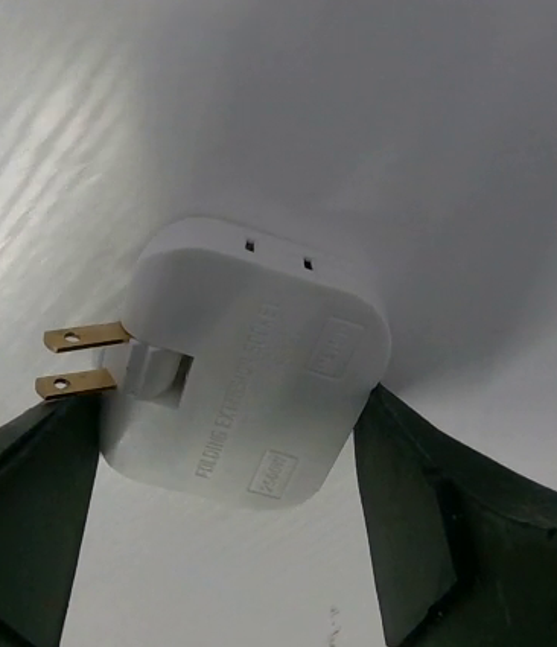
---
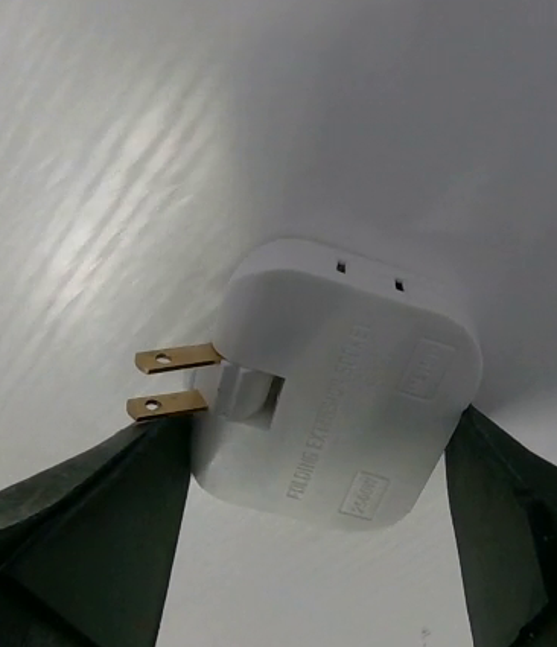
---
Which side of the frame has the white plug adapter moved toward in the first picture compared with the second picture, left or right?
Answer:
left
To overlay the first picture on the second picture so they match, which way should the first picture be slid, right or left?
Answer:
right
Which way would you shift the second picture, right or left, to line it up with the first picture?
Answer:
left
